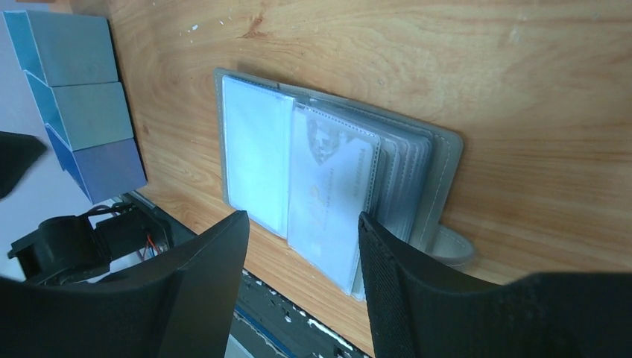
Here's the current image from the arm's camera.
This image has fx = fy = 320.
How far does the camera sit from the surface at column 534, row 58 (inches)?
3.9
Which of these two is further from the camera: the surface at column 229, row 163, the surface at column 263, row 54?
surface at column 229, row 163
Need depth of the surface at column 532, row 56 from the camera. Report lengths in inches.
3.9
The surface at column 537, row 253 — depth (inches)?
4.6
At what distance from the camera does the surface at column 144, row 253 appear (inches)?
18.6
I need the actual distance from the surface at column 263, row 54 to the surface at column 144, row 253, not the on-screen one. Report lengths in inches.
15.8
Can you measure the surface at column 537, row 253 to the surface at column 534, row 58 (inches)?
2.7
